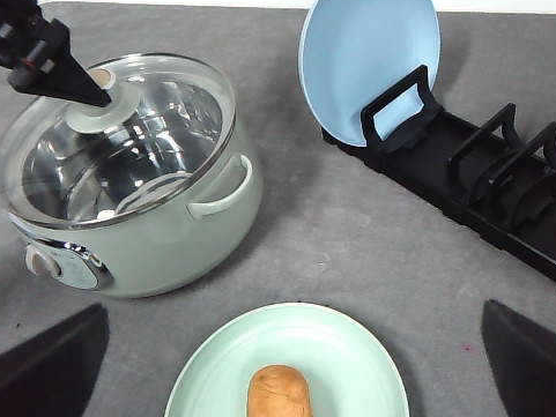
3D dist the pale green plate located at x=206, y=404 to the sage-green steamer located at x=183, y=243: 0.143 m
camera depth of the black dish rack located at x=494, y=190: 0.491 m
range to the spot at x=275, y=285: 0.535 m
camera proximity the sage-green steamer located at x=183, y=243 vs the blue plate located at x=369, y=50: the sage-green steamer
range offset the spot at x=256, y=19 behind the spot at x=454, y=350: 0.422 m
